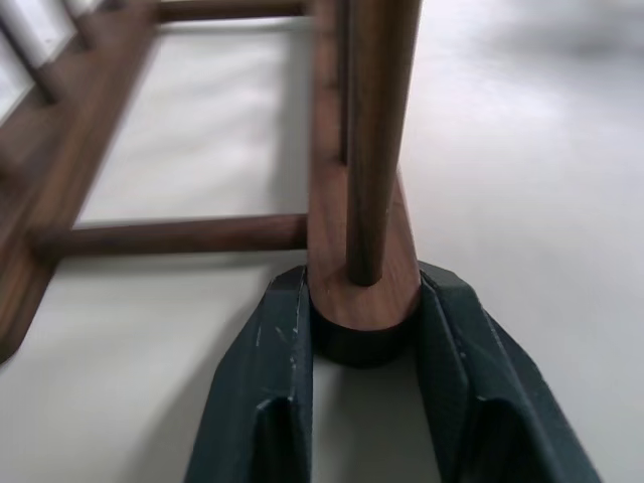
Prompt: What is the depth value of the spot at 41,184? Roughly is fine.
Response: About 11 centimetres

Prompt: Quick one: depth of the spot at 59,135? Roughly is fine.
Response: About 12 centimetres

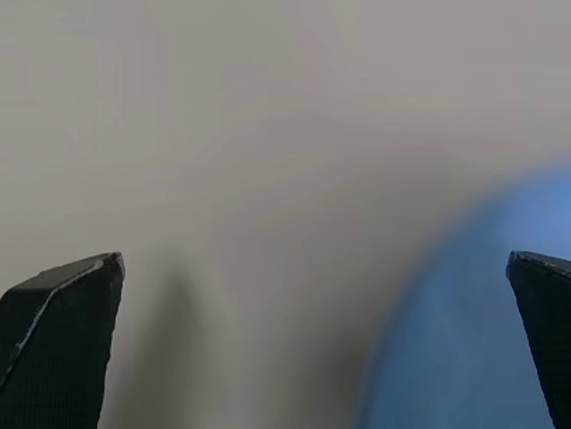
Prompt: What is the depth value of the spot at 540,333? Roughly is fine.
Response: About 9 centimetres

Prompt: Quick one: depth of the spot at 272,426? Roughly is fine.
Response: About 10 centimetres

